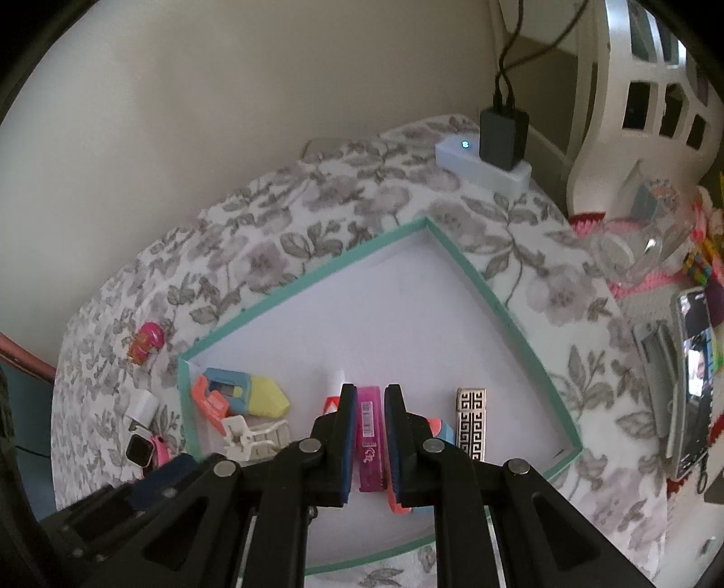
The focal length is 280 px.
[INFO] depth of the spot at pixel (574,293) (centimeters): 20.1
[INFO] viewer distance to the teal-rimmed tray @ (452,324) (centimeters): 21.9
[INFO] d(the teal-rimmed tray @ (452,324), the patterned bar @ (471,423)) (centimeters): 8.3
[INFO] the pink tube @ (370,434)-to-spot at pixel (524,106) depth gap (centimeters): 11.0
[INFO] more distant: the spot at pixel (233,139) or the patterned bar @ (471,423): spot at pixel (233,139)
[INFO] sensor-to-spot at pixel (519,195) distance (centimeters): 25.7
